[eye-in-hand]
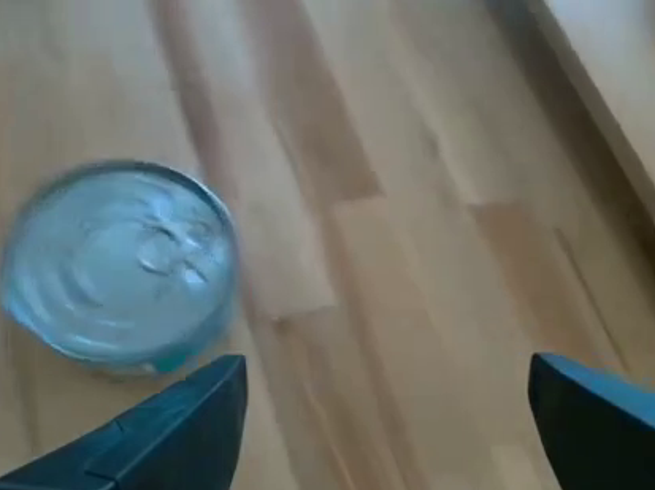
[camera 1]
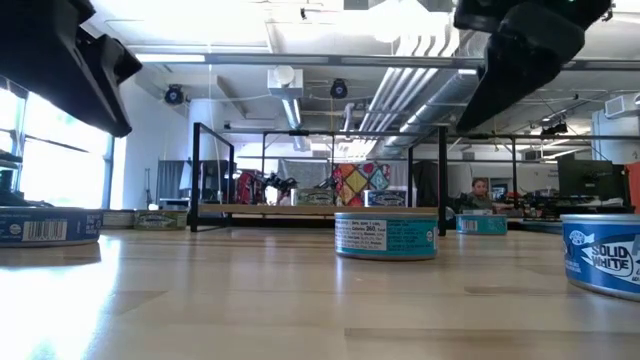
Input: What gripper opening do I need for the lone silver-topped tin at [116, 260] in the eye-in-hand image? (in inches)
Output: Roughly 3.4 inches.
